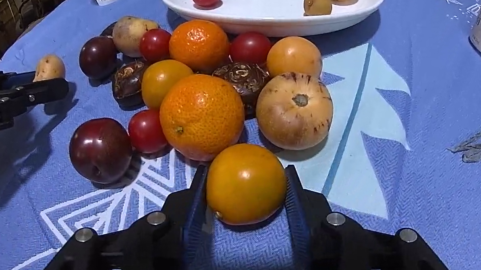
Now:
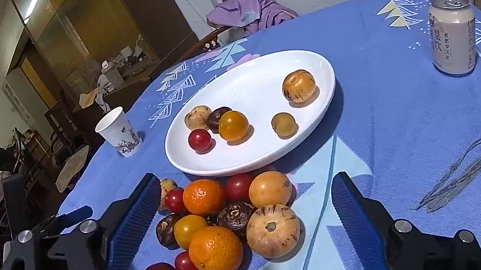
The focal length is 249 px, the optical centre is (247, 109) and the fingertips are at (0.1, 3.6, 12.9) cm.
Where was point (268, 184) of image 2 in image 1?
[300, 50]
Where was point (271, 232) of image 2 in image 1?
[301, 107]
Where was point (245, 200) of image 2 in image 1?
[258, 63]
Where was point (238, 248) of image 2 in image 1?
[242, 118]
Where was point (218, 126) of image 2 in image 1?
out of view
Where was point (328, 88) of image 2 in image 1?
out of view
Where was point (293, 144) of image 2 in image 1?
[328, 27]
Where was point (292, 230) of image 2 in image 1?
[329, 115]
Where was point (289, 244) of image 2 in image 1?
[321, 132]
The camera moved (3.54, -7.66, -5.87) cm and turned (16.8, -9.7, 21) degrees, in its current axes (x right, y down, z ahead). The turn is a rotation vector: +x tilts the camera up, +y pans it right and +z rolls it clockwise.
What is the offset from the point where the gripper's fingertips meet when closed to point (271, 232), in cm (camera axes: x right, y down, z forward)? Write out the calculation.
Match in image 1: (301, 107)
Lens distortion: large, but it mostly cancels out here
Without the rotation = (301, 107) rotated by (-16.8, 9.7, -21) degrees = (358, 153)
Parallax in x = 358 - 271 = 87 px
Pixels from centre = 358 - 247 = 111 px
Depth = (focal length · move right - pixels from centre · move ahead) / parallax = (249 · 3.54 - 111 · (-5.87)) / 87 = (881.46 - (-651.57)) / 87 = 1533.03 / 87 = 17.6 cm
Right of the camera ≈ 1.9 cm
Down from the camera ≈ 9.6 cm
From the fingertips = (right, down, depth) - fingertips = (1.9, 9.6, 17.6) - (0.1, 3.6, 12.9) = (1.8, 6.0, 4.7) cm
Between the fingers? no
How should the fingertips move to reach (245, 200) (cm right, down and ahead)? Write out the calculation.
Match in image 1: (258, 63)
Lens distortion: small
Without the rotation = (258, 63) rotated by (-16.8, 9.7, -21) degrees = (296, 126)
Parallax in y = 126 - 200 = -74 px
Pixels from centre = 126 - 109 = 17 px
Depth = (focal length · move down - pixels from centre · move ahead) / parallax = (249 · (-7.66) - 17 · (-5.87)) / (-74) = (-1907.34 - (-99.79)) / (-74) = -1807.55 / (-74) = 24.4 cm
Right of the camera ≈ -0.2 cm
Down from the camera ≈ 9.4 cm
From the fingertips = (right, down, depth) - fingertips = (-0.2, 9.4, 24.4) - (0.1, 3.6, 12.9) = (-0.3, 5.8, 11.5) cm
Between the fingers? no
